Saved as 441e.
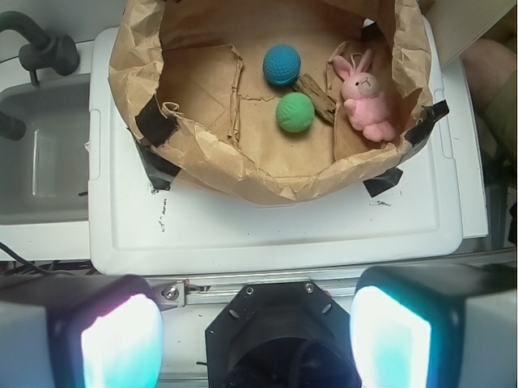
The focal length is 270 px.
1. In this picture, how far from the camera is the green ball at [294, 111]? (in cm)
27.1 cm
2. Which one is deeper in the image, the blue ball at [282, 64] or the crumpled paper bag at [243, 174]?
the blue ball
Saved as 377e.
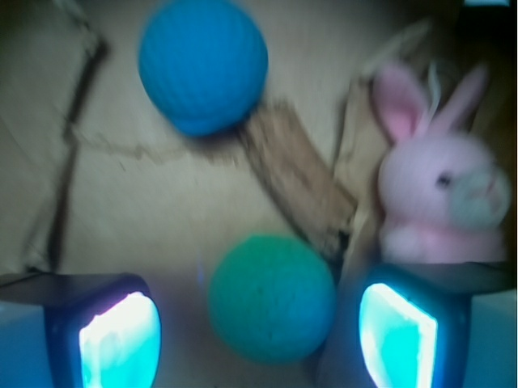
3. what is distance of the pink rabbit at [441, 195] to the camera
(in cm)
7.4 cm
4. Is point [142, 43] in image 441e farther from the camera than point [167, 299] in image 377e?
yes
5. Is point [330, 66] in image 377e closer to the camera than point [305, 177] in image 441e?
yes
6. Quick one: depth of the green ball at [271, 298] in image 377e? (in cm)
7.0 cm
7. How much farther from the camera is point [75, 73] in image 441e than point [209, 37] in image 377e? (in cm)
25.3 cm
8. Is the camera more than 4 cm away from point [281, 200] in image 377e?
yes
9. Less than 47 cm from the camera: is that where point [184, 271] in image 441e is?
yes
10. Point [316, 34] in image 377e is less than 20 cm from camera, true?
yes
